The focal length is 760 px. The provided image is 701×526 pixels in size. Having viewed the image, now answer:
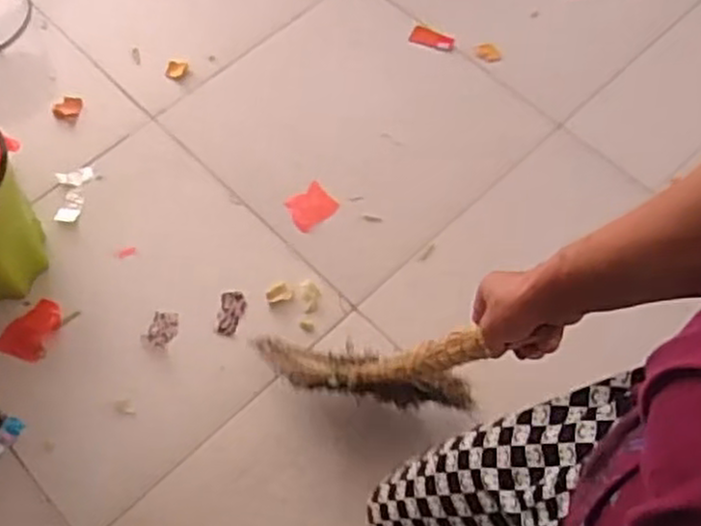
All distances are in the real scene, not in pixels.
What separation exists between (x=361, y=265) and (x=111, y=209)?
0.531m

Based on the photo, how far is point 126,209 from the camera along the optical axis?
1556 mm

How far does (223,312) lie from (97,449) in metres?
0.334

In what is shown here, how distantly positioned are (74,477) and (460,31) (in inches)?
52.01

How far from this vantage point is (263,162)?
1636mm

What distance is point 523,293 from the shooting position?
615 mm

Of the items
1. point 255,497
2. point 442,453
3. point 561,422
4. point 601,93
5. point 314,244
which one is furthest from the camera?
point 601,93

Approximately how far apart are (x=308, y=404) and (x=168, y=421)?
250mm

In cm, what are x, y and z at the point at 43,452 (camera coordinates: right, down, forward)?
(-53.0, 32.7, 129.4)

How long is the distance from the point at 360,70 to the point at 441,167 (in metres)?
0.329

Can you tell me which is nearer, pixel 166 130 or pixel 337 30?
pixel 166 130

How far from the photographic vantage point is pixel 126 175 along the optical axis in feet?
5.286

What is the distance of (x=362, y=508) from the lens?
1236 millimetres

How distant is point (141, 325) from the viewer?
1426 millimetres

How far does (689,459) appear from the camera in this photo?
283 millimetres

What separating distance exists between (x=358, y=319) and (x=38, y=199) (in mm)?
725

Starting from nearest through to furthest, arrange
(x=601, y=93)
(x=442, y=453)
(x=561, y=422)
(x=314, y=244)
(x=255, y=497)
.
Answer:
1. (x=561, y=422)
2. (x=442, y=453)
3. (x=255, y=497)
4. (x=314, y=244)
5. (x=601, y=93)

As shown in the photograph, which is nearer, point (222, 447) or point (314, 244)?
point (222, 447)

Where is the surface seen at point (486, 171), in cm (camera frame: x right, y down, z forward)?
(29.5, -19.9, 166.8)

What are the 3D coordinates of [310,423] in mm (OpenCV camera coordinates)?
(-70, 281, 1334)

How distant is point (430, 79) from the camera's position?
5.865 ft

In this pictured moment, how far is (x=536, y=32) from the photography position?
73.48 inches

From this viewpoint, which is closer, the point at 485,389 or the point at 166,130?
the point at 485,389
